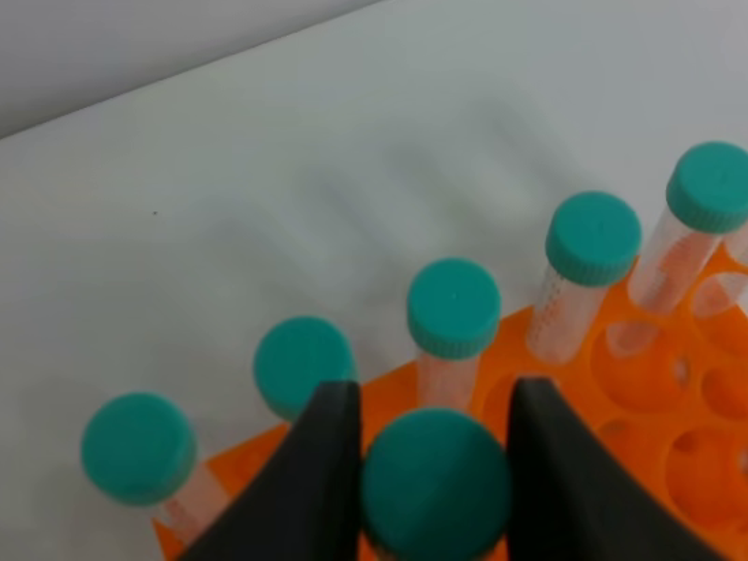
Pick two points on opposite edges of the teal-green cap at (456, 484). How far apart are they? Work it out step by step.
Actual size: about 1.7 cm
Opposite edges: (361, 484), (509, 484)
Apparent size = 509 - 361 = 148 px
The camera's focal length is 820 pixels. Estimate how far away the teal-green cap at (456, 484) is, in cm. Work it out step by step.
Distance from the camera = focal length * actual size / apparent size = 820 * 1.7 / 148 = 9.4 cm
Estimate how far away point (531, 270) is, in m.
0.320
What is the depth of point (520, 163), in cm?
34.4
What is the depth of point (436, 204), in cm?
33.3
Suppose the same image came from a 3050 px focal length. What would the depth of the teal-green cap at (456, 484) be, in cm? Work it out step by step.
Distance from the camera = focal length * actual size / apparent size = 3050 * 1.7 / 148 = 35.0 cm
